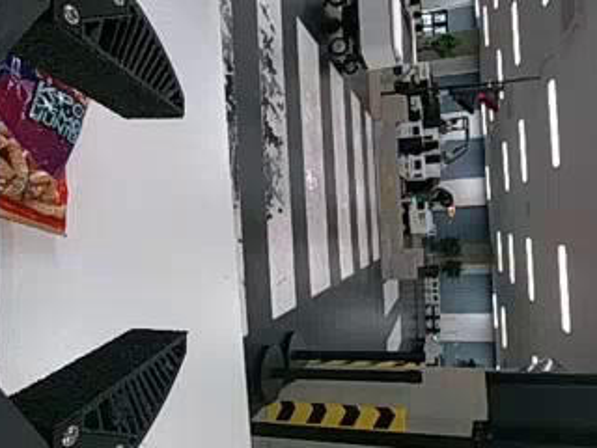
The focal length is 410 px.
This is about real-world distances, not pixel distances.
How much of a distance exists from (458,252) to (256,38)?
9215mm

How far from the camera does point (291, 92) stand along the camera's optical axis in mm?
3045

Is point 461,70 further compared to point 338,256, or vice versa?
point 461,70

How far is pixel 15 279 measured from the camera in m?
0.32

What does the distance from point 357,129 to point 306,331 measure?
3034 millimetres

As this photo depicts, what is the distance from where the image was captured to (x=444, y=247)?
34.399ft

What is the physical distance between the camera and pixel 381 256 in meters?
6.54

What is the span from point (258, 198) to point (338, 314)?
191.4 centimetres

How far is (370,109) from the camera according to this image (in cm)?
621.4

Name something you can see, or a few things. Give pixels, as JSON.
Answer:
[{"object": "bag", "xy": [36, 140]}]

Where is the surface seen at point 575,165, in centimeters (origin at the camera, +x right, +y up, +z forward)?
(345.4, 73.5, 473.3)

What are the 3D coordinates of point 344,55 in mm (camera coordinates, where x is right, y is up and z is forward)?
(485, 1776, 4212)

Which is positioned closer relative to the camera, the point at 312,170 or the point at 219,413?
the point at 219,413

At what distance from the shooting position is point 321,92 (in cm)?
378.8

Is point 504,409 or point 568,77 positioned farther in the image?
point 568,77

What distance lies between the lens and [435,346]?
1054.6cm

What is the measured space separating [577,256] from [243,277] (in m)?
4.69

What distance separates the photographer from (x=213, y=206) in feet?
1.87
